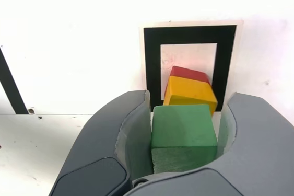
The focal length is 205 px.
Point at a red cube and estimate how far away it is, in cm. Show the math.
Position in the image: (189, 74)
Edges: (171, 70), (208, 78)
Apparent size = √((208 − 171)² + (78 − 70)²) = 38 px
Real size ≈ 4.4 cm
Depth = focal length × real size / apparent size = 205 × 4.4 / 38 = 23.7 cm
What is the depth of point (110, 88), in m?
0.259
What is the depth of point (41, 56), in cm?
24.1
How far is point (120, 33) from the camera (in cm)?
22.2
